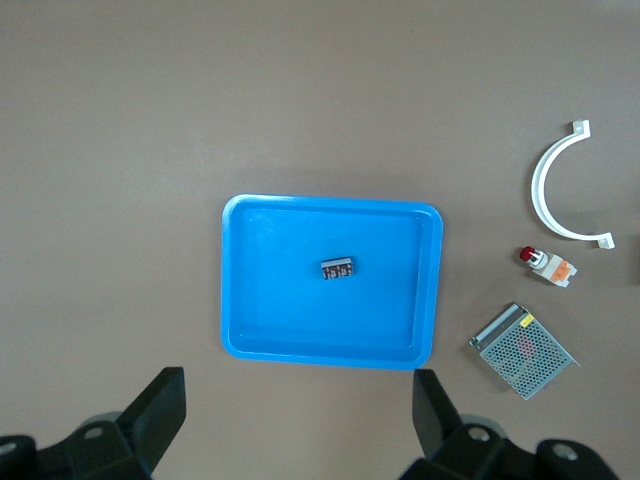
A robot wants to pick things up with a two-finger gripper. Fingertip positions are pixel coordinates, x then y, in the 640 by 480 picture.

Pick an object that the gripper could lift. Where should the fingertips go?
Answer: [[520, 206], [549, 190]]

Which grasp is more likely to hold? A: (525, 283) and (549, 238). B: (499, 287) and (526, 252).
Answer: A

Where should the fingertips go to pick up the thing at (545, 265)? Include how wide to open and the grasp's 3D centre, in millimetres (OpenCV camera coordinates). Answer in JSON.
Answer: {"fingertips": [[532, 279], [553, 248]], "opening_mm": 58, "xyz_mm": [346, 31, 605]}

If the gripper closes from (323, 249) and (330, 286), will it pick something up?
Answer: Yes

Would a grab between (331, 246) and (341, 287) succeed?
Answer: Yes

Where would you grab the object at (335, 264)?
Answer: [[334, 252], [339, 280]]

